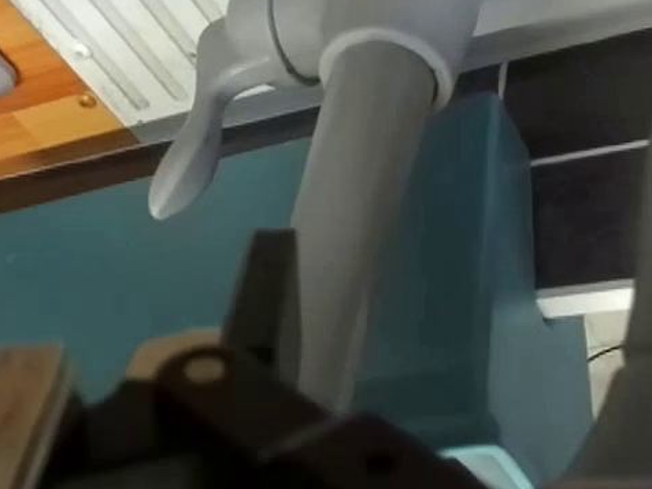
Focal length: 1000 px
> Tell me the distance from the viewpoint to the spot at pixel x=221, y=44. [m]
Looks like 0.285 m.
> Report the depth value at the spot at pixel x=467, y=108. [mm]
The camera is 290 mm from the spot at pixel x=467, y=108.
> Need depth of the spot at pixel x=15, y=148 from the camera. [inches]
The depth is 17.7 in.
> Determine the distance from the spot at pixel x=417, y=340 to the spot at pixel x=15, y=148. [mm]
I'd say 269 mm.
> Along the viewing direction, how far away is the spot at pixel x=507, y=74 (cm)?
Depth: 33.7 cm.
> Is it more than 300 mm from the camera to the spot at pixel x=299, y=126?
yes
